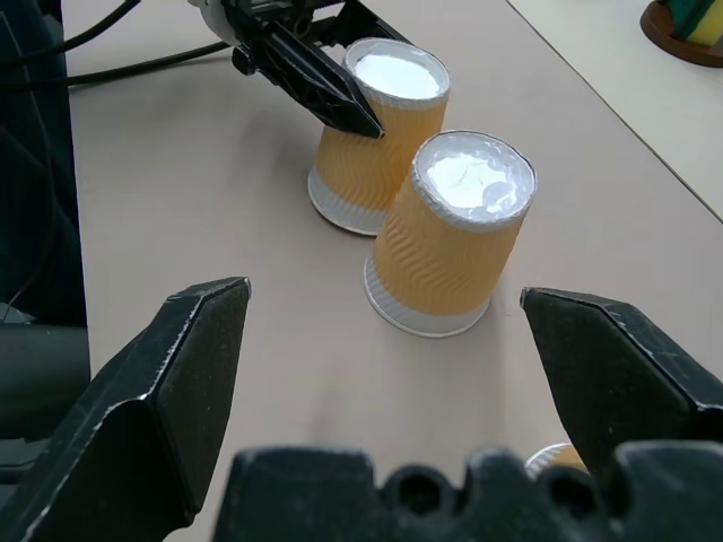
Question: Estimate depth: the spot at pixel (496, 185). Answer in a sentence.
Answer: The depth is 18.9 centimetres.

Question: Estimate depth: the spot at pixel (160, 356). Answer in a sentence.
Answer: The depth is 6.3 centimetres.

Question: Estimate depth: the spot at pixel (190, 344). Answer in a sentence.
Answer: The depth is 6.7 centimetres.

